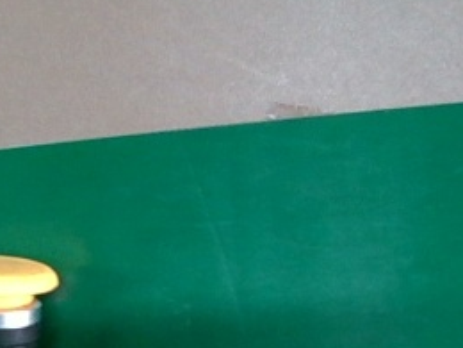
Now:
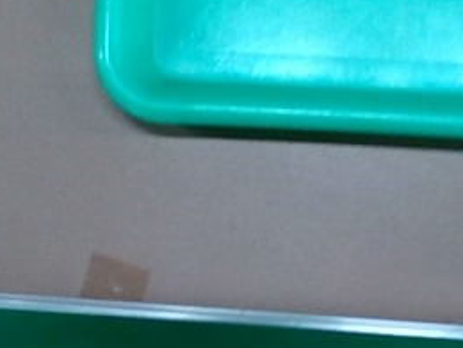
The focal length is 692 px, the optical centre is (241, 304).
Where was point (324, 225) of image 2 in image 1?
out of view
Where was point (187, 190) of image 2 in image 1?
[365, 13]
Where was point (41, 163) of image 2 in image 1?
[199, 10]
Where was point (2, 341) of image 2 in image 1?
[230, 169]
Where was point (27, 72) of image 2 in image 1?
out of view
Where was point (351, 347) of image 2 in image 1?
out of view
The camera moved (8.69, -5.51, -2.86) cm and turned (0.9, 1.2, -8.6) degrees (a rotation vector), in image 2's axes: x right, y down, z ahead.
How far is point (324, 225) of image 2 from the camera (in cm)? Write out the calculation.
In image 1: out of view, so can't triangulate
Estimated depth ≈ 31.3 cm
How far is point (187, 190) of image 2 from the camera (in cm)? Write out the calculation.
In image 1: (365, 13)
Lens distortion: small
Corrected for the turn = (365, 13) rotated by (-0.9, -1.2, 8.6) degrees = (390, 47)
Parallax in x = 390 − 187 = 203 px
Pixels from centre = 390 − 241 = 149 px
Depth = (focal length × move right − pixels from centre × move ahead) ÷ parallax = (692 × 8.69 − 149 × (-2.86)) ÷ 203 = (6013.48 − (-426.14)) ÷ 203 = 6439.62 ÷ 203 = 31.7 cm
